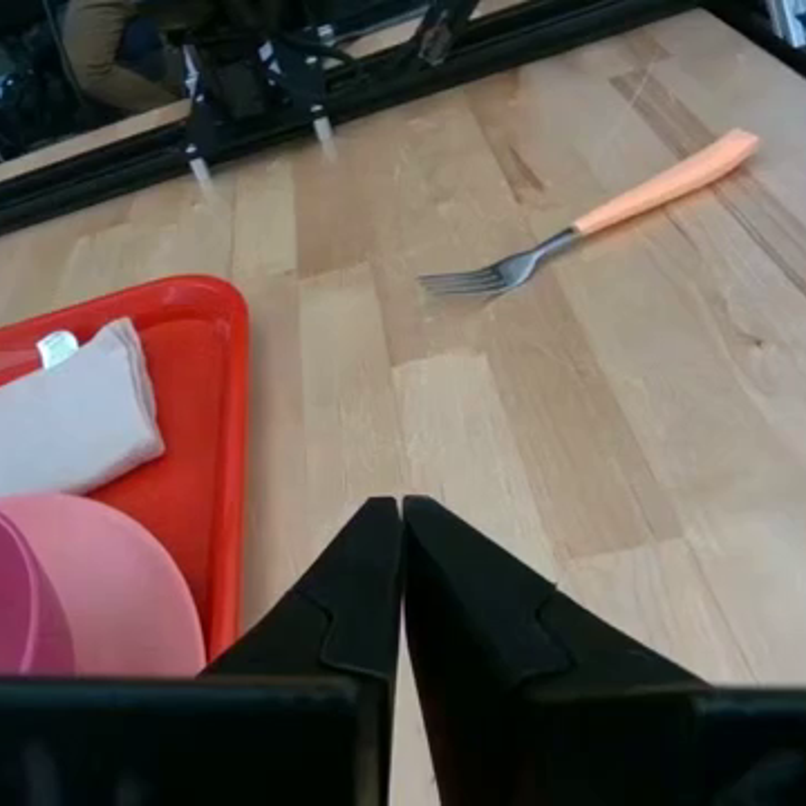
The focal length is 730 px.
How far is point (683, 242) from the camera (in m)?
0.371
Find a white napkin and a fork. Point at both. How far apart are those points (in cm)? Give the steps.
White napkin: at (57, 433), depth ≈ 39.3 cm
Fork: at (728, 153), depth ≈ 39.3 cm
Offset in the image plane ≈ 39.7 cm
Depth offset = 39.3 - 39.3 = 0.0 cm
Total distance = √(offset in the image plane² + depth offset²) = √(39.7² + 0.0²) = 39.7 cm
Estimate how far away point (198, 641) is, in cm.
26.8
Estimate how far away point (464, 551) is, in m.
0.085
